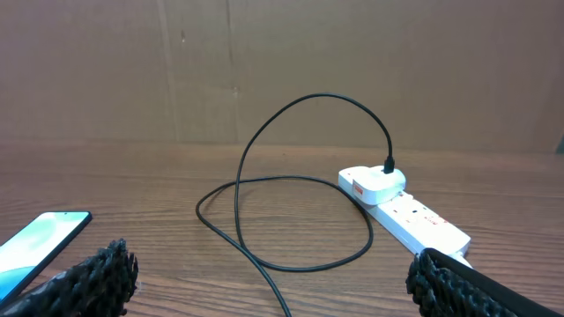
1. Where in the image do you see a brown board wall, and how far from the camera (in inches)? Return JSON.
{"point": [282, 70], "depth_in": 22.9}
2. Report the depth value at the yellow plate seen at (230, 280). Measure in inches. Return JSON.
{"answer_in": null}
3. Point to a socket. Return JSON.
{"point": [419, 224]}
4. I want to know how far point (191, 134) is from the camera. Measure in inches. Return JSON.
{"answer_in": 26.1}
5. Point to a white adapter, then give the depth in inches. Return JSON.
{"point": [374, 181], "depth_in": 15.2}
